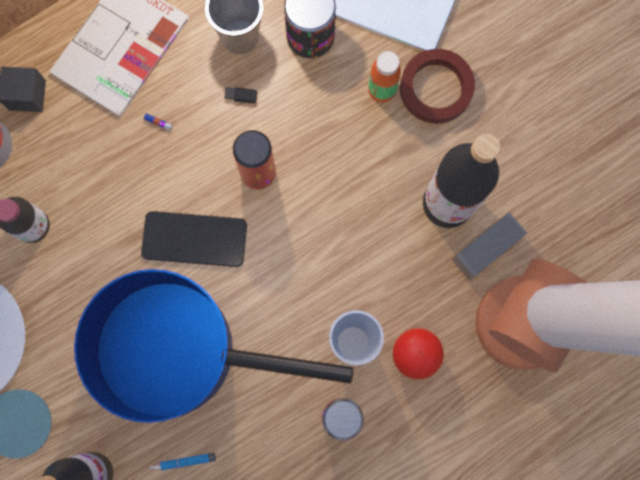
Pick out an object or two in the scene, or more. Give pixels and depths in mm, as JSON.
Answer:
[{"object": "can", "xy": [254, 159], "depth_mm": 1184}, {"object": "block", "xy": [22, 89], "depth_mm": 1286}]

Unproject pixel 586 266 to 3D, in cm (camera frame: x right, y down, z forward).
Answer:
(38.9, 3.9, 129.7)

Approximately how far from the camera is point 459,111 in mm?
1312

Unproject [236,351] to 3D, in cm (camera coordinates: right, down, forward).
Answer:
(-10.9, 14.6, 116.0)

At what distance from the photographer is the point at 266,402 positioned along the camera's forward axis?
4.134 feet

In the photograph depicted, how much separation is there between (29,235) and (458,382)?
25.31 inches

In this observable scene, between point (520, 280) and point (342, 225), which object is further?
point (342, 225)

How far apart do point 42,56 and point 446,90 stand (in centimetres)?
61.5

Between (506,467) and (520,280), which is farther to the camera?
(506,467)

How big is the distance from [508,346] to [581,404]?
0.18 meters

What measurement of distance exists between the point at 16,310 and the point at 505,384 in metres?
0.70

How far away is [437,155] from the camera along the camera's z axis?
132.5 centimetres

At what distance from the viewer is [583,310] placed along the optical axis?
3.146 ft

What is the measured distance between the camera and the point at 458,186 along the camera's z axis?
1106mm

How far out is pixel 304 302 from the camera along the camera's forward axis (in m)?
1.28

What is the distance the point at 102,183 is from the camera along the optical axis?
51.76 inches

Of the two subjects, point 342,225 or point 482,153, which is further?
point 342,225

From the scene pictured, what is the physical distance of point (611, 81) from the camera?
134.7 cm
